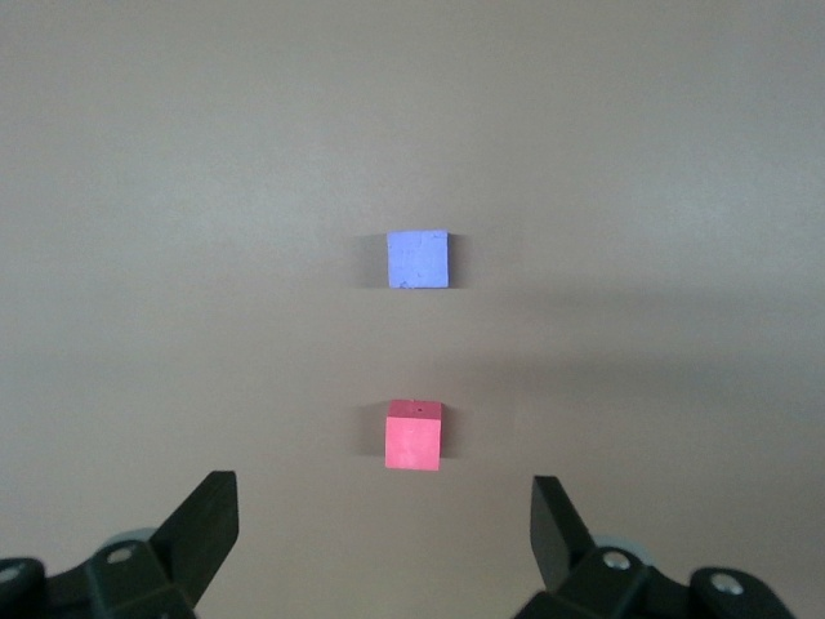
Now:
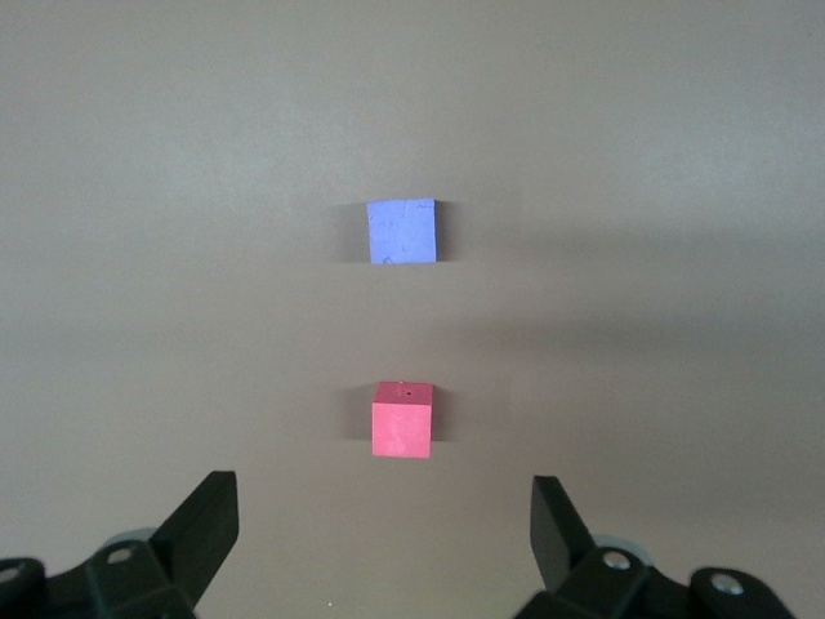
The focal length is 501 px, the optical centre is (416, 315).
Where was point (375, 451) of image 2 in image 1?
[388, 463]
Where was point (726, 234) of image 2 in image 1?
[712, 267]
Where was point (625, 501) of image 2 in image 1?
[624, 519]
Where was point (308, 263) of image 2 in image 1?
[330, 288]
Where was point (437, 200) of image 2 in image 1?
[450, 233]
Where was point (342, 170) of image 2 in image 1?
[364, 204]
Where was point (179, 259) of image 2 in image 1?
[212, 282]
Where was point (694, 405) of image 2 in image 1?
[687, 426]
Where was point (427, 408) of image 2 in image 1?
[436, 422]
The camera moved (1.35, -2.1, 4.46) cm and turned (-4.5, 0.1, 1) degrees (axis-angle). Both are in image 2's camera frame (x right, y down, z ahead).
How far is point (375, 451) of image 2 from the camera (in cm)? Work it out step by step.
Same point in image 1: (388, 463)
Lens distortion: small
Corrected for the turn = (388, 463) rotated by (4.5, -0.1, -1) degrees = (390, 422)
Shift in y = 422 − 451 = -29 px
Pixels from centre = 422 − 315 = 107 px
Depth = (focal length × move down − pixels from centre × move ahead) ÷ shift = (501 × (-2.1) − 107 × 4.46) ÷ (-29) = (-1052.1 − 477.22) ÷ (-29) = -1529.32 ÷ (-29) = 52.7 cm
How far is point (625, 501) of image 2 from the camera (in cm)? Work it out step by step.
Same point in image 1: (624, 519)
Lens distortion: small
Corrected for the turn = (624, 519) rotated by (4.5, -0.1, -1) degrees = (620, 471)
Shift in y = 471 − 501 = -30 px
Pixels from centre = 471 − 315 = 156 px
Depth = (focal length × move down − pixels from centre × move ahead) ÷ shift = (501 × (-2.1) − 156 × 4.46) ÷ (-30) = (-1052.1 − 695.76) ÷ (-30) = -1747.86 ÷ (-30) = 58.3 cm
